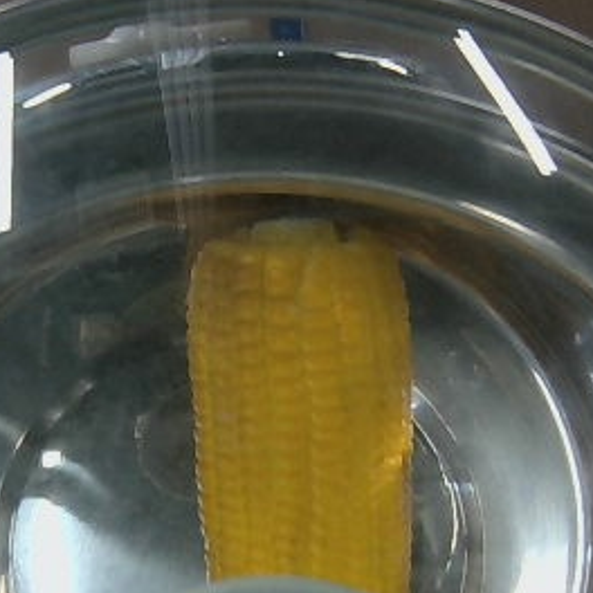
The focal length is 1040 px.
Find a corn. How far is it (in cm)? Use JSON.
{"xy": [299, 329], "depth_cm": 21.9}
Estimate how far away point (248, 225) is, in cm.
22.2
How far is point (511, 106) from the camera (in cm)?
17.8
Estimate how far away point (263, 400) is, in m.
0.224
